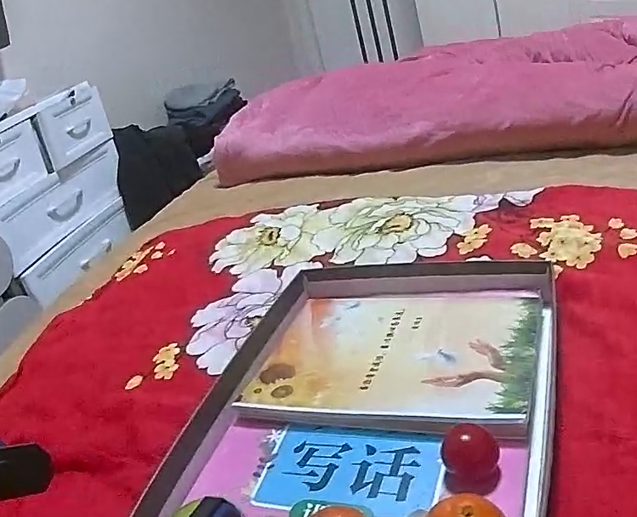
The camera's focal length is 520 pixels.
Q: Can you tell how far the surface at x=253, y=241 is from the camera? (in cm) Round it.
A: approx. 62 cm
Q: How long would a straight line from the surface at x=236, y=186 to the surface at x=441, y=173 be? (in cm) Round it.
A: approx. 39 cm
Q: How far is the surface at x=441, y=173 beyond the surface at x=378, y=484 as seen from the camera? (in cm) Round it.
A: approx. 44 cm
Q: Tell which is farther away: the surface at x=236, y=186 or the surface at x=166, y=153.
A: the surface at x=166, y=153
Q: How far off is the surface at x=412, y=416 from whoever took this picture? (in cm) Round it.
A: approx. 30 cm
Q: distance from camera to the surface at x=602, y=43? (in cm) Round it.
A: approx. 99 cm
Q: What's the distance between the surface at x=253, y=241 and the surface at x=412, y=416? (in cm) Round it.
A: approx. 36 cm
